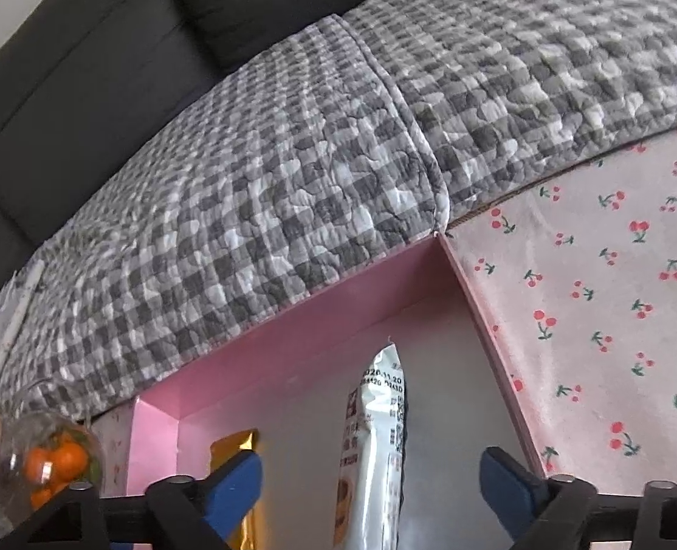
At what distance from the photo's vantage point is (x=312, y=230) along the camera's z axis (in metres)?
0.30

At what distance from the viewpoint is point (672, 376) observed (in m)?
0.17

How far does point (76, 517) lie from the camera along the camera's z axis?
0.07 metres

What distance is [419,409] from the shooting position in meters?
0.23

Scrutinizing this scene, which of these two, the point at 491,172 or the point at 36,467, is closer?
the point at 491,172

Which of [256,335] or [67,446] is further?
[67,446]

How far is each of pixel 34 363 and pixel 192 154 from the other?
0.31 meters

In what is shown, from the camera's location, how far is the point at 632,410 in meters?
0.17

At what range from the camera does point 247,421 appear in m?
0.30

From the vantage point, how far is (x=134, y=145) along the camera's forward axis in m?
0.74

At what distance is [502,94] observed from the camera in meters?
0.28

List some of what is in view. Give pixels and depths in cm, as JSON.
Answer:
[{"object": "cherry-print desk", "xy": [674, 323], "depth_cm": 18.4}]

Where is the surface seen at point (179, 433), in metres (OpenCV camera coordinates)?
(-0.126, 0.119, 0.324)

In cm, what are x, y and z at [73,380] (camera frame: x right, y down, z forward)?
(-26.7, 9.4, 38.9)

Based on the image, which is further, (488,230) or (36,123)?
(36,123)

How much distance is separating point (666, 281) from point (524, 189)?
11.0 cm

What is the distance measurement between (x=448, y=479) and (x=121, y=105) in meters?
0.79

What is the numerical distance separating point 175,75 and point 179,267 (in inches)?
19.94
